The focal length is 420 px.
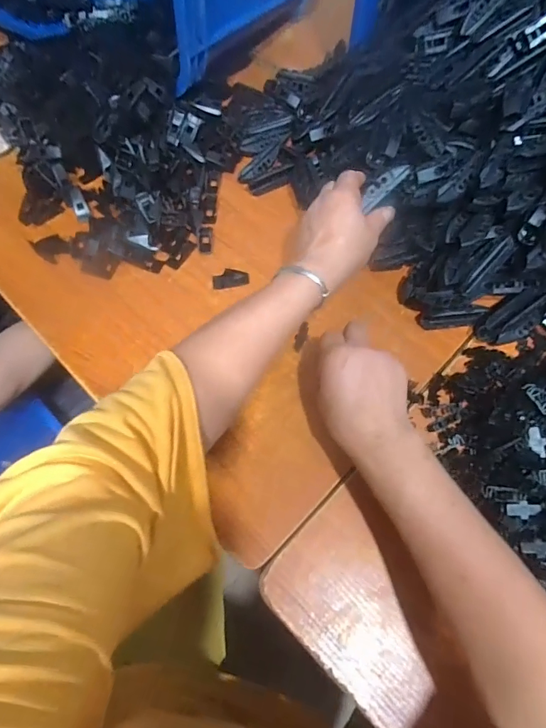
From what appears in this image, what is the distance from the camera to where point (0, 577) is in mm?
178

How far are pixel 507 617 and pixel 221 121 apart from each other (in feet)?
2.043

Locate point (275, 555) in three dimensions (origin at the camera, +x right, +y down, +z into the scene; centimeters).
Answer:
(0.2, 16.7, 36.5)

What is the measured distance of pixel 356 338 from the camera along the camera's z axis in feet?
1.267

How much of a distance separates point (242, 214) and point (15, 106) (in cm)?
36.9

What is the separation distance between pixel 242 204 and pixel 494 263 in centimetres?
30.2

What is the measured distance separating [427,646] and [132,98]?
66.8cm

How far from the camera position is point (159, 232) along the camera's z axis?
1.637 feet

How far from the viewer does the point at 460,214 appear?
433mm

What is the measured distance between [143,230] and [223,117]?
222 mm

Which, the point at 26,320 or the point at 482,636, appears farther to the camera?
the point at 26,320

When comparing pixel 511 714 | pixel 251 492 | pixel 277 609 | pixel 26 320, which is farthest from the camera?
pixel 26 320

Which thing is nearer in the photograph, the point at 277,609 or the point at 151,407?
the point at 151,407

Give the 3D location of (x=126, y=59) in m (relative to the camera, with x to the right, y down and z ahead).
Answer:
(-0.191, -0.396, 0.545)

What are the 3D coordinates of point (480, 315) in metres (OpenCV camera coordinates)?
(0.223, -0.052, 0.451)

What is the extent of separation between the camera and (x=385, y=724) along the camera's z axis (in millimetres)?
318

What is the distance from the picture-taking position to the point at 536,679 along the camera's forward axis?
23.1cm

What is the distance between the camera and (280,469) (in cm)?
39.7

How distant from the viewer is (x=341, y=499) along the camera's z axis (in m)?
0.379

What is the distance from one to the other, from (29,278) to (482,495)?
20.92 inches

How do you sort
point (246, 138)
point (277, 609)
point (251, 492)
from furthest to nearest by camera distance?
point (246, 138) → point (251, 492) → point (277, 609)

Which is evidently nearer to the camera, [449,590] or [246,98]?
[449,590]

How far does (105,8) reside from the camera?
1.997 ft
